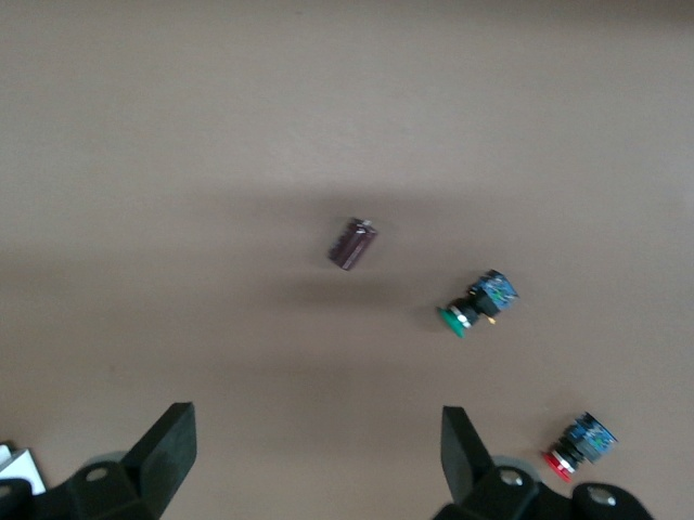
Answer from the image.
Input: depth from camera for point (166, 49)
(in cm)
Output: Point (166, 49) sits about 41.6 cm away.
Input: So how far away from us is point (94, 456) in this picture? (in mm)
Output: 518 mm, roughly.
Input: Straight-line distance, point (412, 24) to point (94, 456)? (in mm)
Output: They're about 619 mm apart.
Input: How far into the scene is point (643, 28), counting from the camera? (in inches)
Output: I'd say 16.2 in.
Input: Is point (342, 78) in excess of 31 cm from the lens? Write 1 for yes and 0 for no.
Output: 1
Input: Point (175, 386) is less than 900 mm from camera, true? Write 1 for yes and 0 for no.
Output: 1
